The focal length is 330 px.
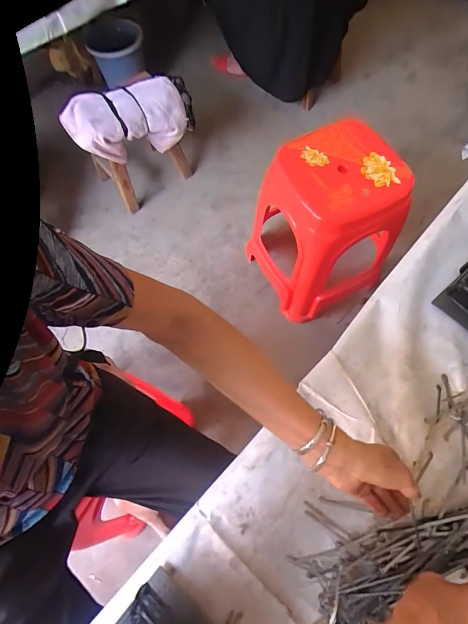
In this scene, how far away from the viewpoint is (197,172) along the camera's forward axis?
1454 mm

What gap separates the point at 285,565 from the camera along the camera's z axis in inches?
17.00

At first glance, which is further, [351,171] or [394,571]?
[351,171]

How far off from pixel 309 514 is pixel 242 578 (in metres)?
0.115

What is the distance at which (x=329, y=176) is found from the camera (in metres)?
0.838

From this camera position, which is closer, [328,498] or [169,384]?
[328,498]

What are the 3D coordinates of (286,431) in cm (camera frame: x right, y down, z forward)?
(5.7, 12.8, 35.8)

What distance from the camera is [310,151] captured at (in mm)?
869

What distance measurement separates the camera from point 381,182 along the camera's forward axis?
0.818 m

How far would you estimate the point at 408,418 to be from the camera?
0.481 meters

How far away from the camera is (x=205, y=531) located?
1.454 ft

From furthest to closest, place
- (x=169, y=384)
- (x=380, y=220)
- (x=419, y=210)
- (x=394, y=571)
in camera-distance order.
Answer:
(x=419, y=210) > (x=169, y=384) > (x=380, y=220) > (x=394, y=571)

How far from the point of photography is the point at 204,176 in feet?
4.780

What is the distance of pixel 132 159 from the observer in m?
1.536

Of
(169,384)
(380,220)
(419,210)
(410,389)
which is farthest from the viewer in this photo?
(419,210)

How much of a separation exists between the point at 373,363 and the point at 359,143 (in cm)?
68.0

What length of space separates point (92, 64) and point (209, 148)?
845 mm

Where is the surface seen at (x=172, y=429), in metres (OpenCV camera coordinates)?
(-0.107, 0.205, 0.582)

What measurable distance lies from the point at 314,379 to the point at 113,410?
33.6 centimetres

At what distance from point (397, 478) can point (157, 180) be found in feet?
5.010

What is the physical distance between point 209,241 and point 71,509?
1126 mm

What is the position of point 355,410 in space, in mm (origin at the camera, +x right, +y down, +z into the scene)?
(179, 145, 494)

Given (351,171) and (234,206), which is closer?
(351,171)
